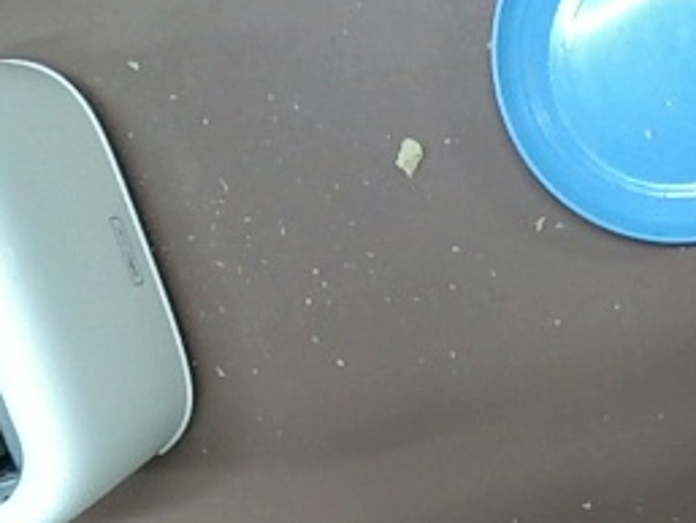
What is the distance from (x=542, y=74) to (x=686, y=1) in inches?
3.35

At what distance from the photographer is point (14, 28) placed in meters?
0.622

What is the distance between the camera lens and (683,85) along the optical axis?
0.554 m

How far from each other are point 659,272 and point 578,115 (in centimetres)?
9.9

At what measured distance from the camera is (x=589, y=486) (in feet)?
1.964

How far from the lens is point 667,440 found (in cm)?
58.7

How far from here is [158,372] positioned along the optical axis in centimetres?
57.4

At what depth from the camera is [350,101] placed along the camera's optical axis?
0.595 m

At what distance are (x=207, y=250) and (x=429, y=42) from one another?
0.562 ft

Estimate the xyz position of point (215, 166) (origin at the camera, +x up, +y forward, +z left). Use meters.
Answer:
(0.052, 0.612, 0.071)

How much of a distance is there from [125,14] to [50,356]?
0.717 feet

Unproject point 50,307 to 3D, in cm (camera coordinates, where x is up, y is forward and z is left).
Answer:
(-2.1, 48.7, 12.8)

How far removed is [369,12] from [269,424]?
0.789 ft

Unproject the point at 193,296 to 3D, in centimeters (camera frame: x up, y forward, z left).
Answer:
(-2.1, 62.4, 8.6)

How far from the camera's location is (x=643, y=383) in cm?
58.5

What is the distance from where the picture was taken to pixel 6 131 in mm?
508

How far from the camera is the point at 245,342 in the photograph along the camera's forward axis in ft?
2.043
